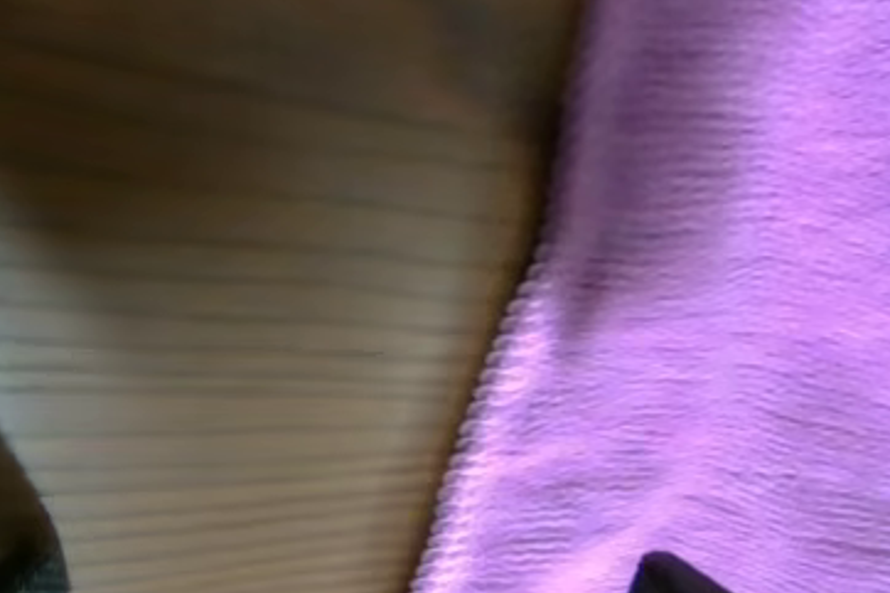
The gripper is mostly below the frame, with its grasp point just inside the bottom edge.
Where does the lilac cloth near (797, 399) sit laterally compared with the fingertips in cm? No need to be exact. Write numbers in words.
Right: eight centimetres.
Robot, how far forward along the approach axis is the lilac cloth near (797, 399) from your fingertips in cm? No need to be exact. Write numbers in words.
Four centimetres.
